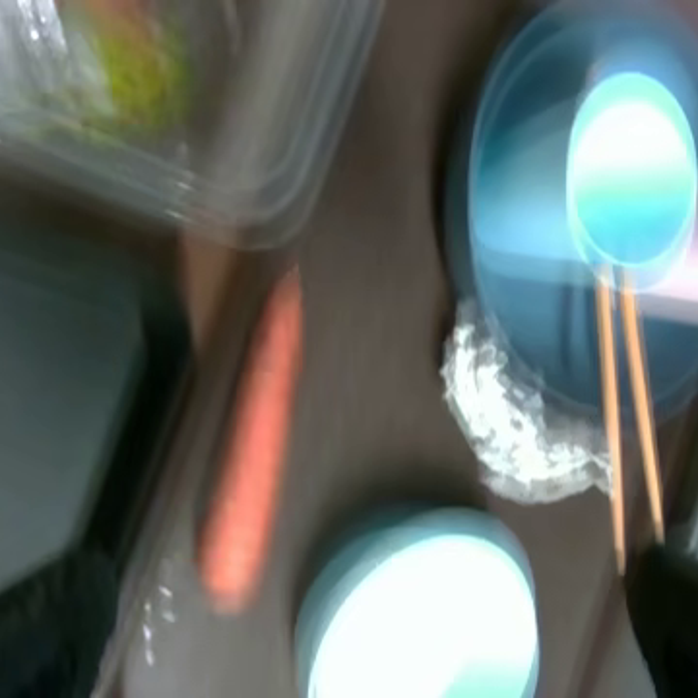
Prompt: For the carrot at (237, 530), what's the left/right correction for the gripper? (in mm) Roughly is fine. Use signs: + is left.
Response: 49

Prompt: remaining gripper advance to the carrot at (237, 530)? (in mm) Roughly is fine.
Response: 118

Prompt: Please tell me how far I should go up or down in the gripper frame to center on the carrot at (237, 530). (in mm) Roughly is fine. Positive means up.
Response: -98

